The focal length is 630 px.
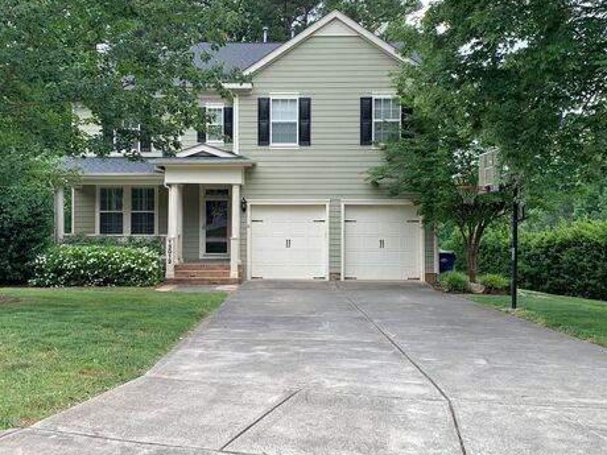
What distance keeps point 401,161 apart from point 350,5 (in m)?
18.6

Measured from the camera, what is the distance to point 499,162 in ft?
36.3

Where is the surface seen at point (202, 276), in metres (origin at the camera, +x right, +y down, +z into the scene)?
(-2.74, 1.32, 17.00)

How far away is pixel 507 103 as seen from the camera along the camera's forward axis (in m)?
9.96

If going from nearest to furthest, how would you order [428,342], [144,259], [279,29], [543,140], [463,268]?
[428,342] → [543,140] → [144,259] → [463,268] → [279,29]

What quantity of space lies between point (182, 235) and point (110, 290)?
4073mm

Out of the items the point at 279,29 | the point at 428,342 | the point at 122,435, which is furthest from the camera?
the point at 279,29

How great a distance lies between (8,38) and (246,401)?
7.14 metres

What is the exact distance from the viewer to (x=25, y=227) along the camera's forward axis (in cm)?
1710

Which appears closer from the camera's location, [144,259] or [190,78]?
[190,78]

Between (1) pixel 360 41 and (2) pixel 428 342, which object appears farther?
(1) pixel 360 41

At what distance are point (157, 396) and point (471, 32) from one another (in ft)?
24.1

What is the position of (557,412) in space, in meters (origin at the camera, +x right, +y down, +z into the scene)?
(2.01, 1.46, 4.98)

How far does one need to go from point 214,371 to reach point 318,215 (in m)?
12.3

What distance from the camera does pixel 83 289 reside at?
598 inches

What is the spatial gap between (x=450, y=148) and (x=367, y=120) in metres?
3.02

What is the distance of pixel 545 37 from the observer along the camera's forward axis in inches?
355

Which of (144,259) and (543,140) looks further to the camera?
(144,259)

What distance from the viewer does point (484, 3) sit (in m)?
9.04

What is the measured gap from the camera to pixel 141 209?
1915 cm

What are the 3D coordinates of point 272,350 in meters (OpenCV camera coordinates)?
(-0.36, 1.44, 7.37)

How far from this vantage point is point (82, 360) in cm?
634

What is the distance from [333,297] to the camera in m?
13.8
